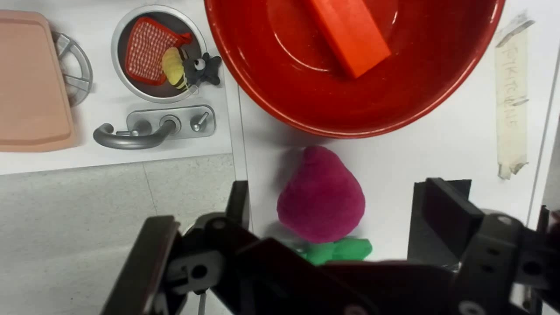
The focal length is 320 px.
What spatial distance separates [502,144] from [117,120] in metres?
0.582

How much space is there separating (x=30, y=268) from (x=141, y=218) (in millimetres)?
446

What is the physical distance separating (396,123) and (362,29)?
0.065m

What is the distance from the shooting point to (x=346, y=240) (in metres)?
0.254

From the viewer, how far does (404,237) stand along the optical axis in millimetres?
271

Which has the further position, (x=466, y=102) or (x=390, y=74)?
(x=466, y=102)

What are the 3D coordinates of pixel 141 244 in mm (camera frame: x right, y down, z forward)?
(-44, 28, 103)

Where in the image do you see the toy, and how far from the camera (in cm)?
(321,201), 21.2 cm

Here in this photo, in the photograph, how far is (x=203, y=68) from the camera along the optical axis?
539 mm

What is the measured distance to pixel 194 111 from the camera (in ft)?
1.931

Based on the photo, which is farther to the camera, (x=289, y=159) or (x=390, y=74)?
(x=289, y=159)

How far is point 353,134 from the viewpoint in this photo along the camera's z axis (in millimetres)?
185

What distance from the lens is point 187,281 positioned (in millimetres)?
112

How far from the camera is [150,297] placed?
8.1 cm

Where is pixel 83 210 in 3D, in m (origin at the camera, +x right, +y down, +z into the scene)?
(-0.672, 0.184, 1.105)

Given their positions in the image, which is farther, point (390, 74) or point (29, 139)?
point (29, 139)

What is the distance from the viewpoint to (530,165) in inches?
10.31

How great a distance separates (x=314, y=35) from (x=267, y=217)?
140mm
